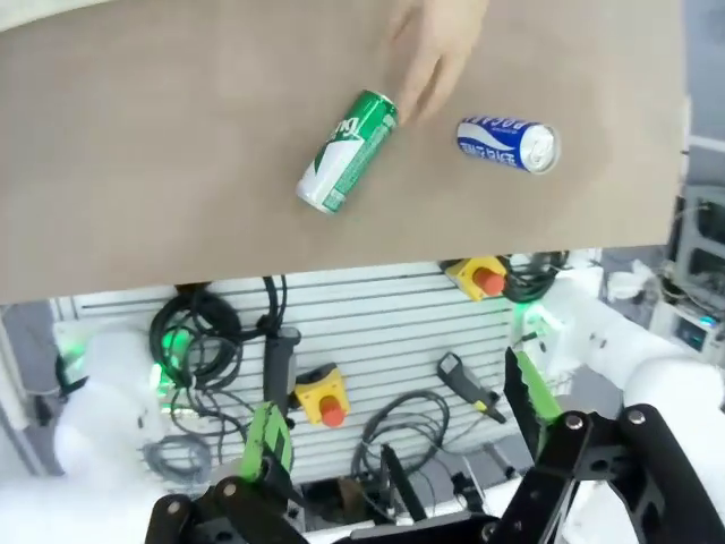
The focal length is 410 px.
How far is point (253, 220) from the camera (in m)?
0.445
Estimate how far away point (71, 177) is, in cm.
36.7
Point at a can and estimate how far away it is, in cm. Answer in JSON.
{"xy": [333, 175], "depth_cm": 40.2}
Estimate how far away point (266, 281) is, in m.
0.620
